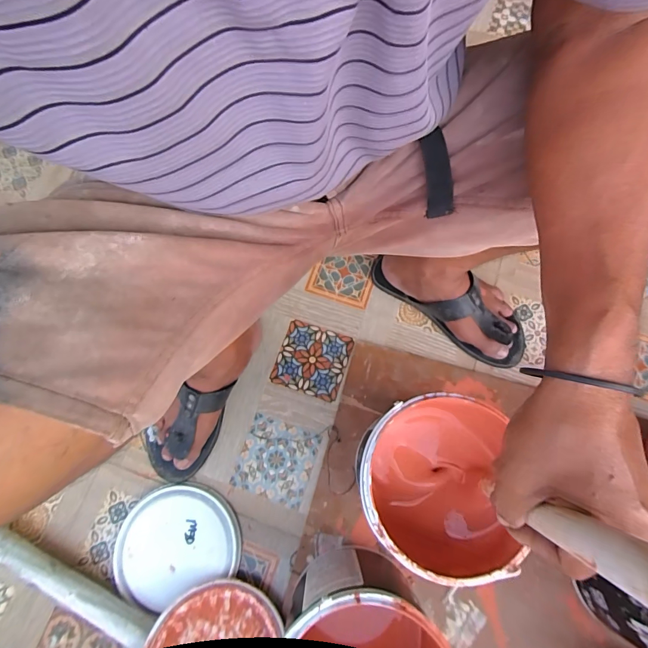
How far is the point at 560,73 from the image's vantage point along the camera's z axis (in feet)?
0.814

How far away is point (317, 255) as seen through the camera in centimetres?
41.6

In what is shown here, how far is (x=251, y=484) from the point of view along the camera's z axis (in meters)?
0.572

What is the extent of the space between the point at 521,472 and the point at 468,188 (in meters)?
0.243

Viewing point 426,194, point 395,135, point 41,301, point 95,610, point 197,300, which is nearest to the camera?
point 41,301

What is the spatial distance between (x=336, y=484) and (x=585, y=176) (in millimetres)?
471

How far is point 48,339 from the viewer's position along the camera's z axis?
0.238 m

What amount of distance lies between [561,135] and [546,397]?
167mm

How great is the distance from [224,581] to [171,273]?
444 mm

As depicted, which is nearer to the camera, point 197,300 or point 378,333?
point 197,300

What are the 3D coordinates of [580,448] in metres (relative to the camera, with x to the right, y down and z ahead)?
(0.145, 0.070, 0.215)

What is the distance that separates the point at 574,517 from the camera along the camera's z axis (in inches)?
7.78

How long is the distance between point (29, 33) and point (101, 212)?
168mm

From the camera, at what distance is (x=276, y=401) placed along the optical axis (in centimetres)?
60.7

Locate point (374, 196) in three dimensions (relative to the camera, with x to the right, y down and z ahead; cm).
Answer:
(4.9, -12.4, 37.0)

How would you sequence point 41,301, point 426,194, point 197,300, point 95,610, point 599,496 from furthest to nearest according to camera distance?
point 95,610 → point 426,194 → point 197,300 → point 41,301 → point 599,496

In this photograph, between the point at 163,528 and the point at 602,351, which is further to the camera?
the point at 163,528

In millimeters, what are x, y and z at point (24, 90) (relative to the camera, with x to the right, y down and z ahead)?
(-127, -99, 161)

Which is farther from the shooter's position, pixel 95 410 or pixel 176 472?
pixel 176 472

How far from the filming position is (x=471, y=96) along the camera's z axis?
337 mm

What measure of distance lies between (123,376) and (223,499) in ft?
1.222

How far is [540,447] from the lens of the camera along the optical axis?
22.5 cm

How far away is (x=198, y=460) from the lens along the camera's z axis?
0.572m
